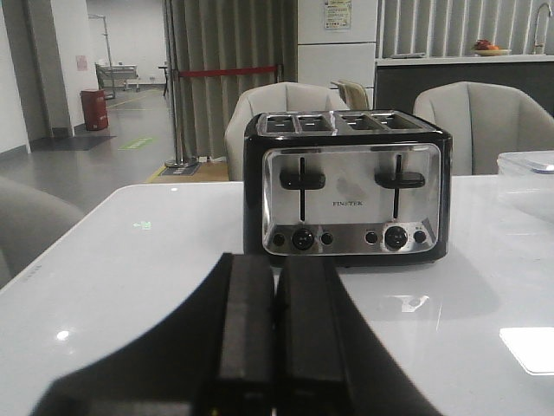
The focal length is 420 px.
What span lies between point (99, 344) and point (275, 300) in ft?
1.263

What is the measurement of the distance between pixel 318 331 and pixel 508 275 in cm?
53.0

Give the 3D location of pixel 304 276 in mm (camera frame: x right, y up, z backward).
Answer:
(7, -22, -104)

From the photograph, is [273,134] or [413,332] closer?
[413,332]

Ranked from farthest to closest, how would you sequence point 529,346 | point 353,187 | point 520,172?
1. point 520,172
2. point 353,187
3. point 529,346

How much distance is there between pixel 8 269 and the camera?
0.631 metres

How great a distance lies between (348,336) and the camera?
0.268 feet

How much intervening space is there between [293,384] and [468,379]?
0.357 metres

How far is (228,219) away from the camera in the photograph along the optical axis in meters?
0.726

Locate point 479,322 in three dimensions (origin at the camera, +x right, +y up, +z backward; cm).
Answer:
(20.6, -13.7, -43.7)

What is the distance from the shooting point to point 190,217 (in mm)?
744

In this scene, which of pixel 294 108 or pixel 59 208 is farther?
pixel 294 108

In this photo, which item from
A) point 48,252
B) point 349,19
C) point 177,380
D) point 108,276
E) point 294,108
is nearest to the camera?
point 177,380

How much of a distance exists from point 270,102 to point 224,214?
872mm

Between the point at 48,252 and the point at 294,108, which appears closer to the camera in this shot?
the point at 48,252

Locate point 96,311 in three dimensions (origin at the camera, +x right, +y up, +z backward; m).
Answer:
(-0.201, -0.136, -0.475)

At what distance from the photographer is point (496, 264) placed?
555 mm

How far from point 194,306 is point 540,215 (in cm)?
77.5

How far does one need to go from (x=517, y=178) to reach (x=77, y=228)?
2.467 ft

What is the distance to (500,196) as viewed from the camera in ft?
2.624

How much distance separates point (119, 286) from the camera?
525 millimetres

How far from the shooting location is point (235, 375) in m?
0.072

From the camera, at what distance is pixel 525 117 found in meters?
1.340
